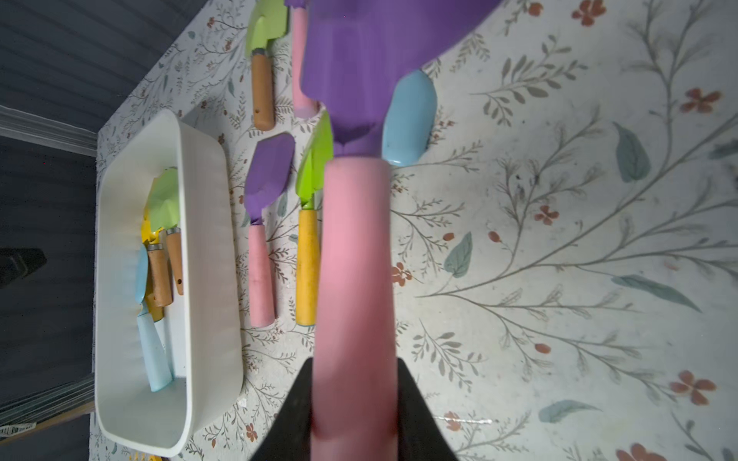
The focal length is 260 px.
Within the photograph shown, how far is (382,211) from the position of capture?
2.66 inches

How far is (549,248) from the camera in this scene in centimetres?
16.8

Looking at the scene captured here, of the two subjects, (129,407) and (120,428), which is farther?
(129,407)

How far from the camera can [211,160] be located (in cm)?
32.1

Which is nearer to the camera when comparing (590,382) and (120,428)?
(590,382)

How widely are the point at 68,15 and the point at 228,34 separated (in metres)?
0.304

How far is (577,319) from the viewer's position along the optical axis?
158 millimetres

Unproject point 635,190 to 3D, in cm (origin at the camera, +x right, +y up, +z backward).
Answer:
(16.0, 1.9, -14.9)

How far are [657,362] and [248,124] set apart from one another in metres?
0.414

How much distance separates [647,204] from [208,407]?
0.372 metres

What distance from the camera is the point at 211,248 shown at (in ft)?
0.954

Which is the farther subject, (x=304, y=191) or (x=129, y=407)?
(x=129, y=407)

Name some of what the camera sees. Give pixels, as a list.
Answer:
- purple shovel [359, 60]

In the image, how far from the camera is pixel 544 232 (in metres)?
0.170

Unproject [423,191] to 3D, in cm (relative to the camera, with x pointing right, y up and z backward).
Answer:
(5.4, 2.7, -21.4)

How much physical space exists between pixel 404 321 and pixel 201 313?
20.1cm

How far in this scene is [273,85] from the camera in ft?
1.054

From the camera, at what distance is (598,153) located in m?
0.158
